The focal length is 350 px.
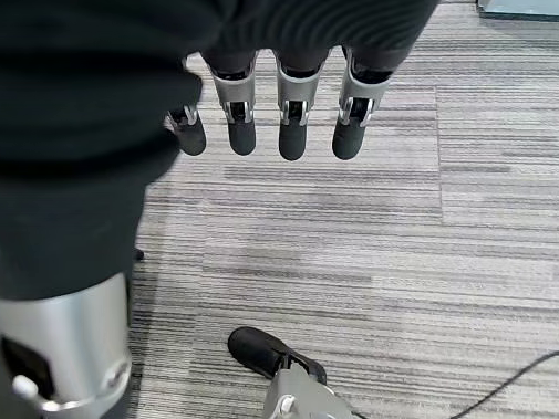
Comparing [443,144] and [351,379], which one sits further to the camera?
[443,144]

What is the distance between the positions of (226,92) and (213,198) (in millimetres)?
536

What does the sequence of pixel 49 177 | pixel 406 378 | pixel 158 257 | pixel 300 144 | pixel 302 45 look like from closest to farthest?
pixel 49 177 < pixel 302 45 < pixel 300 144 < pixel 406 378 < pixel 158 257

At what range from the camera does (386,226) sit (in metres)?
0.642

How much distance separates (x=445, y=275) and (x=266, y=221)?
0.328m

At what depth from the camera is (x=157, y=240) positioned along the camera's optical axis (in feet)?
2.162

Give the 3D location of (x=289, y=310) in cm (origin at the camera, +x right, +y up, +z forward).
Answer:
(1.7, -17.8, 60.7)

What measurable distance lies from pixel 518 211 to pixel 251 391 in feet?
1.840

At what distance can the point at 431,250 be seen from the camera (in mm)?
625

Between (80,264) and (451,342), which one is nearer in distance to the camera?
(80,264)

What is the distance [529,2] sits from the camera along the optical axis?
714mm

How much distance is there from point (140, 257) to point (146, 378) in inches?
8.57

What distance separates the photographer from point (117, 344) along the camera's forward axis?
86mm

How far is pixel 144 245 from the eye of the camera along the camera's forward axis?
0.658m

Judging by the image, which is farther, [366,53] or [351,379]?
[351,379]

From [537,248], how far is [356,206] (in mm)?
309

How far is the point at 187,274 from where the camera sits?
63.5 centimetres

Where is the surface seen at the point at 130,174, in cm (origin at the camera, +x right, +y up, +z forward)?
(-2.7, 0.6, 6.2)

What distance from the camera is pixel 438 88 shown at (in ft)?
2.354

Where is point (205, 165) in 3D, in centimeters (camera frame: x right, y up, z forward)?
(-14.9, 8.8, 69.8)

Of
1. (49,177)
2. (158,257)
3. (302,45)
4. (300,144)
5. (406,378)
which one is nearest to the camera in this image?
(49,177)

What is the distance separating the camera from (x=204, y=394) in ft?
1.874

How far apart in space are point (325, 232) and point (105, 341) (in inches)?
22.75
